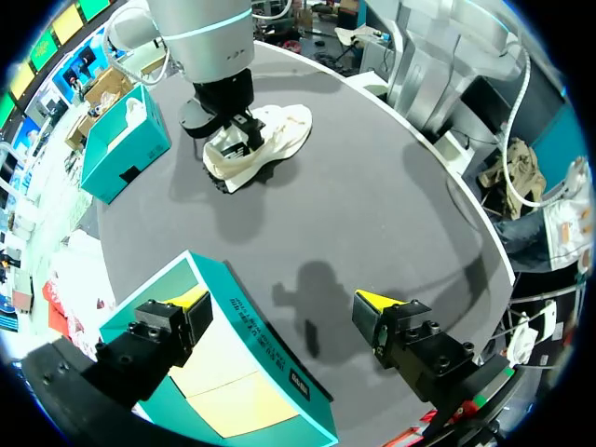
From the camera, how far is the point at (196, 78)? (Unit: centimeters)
~15.4 centimetres
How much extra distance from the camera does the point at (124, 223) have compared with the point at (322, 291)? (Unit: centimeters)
~7.0 centimetres
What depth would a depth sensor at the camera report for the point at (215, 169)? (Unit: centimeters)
~36.7 centimetres
